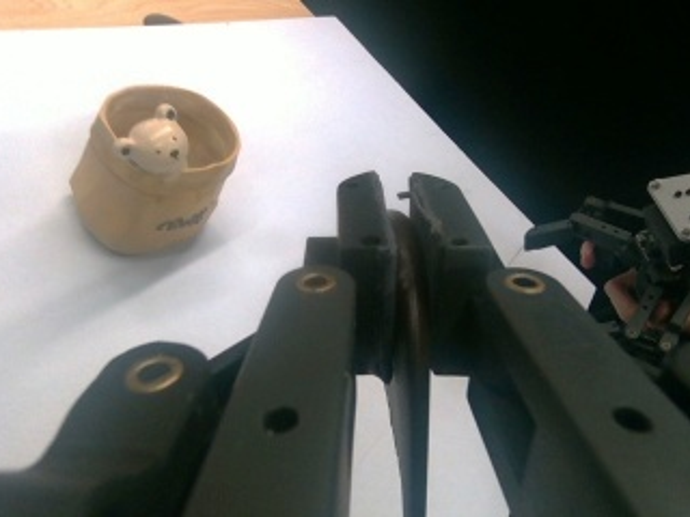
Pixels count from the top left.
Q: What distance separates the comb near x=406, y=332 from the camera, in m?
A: 0.093 m
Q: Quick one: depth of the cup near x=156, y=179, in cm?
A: 24.2 cm
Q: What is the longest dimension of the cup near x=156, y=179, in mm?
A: 108 mm
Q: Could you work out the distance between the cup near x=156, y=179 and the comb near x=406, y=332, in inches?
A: 7.7 in
